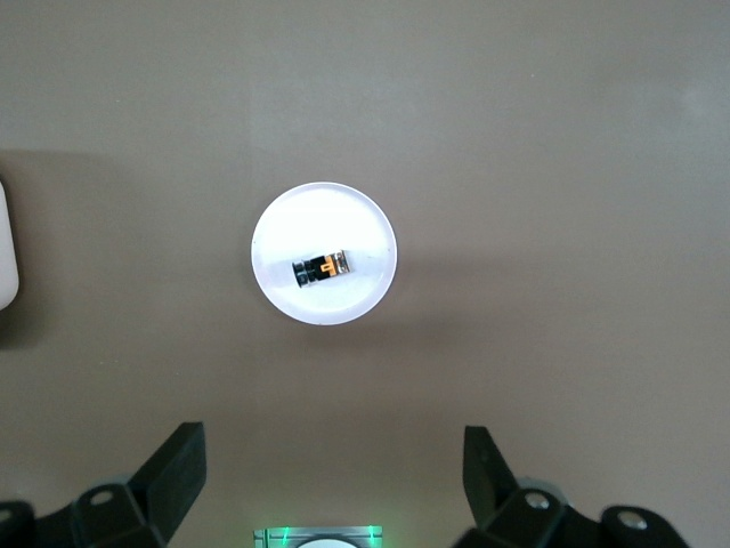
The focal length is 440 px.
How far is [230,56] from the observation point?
0.525m

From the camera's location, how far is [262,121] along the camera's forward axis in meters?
0.543

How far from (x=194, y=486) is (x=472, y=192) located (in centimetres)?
50.3

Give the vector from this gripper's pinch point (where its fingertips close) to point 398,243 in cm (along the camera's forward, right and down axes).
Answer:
(41.9, 5.1, -10.2)

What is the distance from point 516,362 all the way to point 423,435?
6.72 inches

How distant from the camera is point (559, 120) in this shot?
0.555 m

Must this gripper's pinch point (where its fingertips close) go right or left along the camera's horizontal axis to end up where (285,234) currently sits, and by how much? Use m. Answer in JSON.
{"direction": "left", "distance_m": 0.096}

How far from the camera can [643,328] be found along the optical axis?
620 millimetres

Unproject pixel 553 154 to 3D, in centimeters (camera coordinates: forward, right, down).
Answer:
(56.4, 23.8, -15.6)

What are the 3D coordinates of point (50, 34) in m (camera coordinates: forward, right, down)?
(0.513, -0.372, -0.283)

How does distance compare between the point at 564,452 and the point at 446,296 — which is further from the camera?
the point at 564,452

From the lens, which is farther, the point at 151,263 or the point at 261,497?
the point at 261,497

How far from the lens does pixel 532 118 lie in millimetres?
553

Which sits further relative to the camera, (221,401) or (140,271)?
(221,401)

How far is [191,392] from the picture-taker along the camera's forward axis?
24.32 inches

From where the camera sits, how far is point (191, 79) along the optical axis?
0.529 m

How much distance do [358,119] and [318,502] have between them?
0.554 m

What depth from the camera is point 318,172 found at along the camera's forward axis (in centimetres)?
55.9

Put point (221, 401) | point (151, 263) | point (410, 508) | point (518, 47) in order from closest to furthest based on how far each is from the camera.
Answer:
1. point (518, 47)
2. point (151, 263)
3. point (221, 401)
4. point (410, 508)

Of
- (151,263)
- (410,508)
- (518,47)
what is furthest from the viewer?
(410,508)

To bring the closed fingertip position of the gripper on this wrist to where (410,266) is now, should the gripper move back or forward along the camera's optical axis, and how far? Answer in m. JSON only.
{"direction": "forward", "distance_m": 0.426}

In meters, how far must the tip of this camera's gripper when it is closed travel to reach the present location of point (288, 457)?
0.534

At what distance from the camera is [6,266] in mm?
534

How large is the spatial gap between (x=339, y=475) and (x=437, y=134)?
0.502 m

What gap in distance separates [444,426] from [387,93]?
1.521 feet

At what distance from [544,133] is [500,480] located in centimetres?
53.5

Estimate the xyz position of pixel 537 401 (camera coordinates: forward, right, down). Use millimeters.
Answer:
(639, 247, 182)
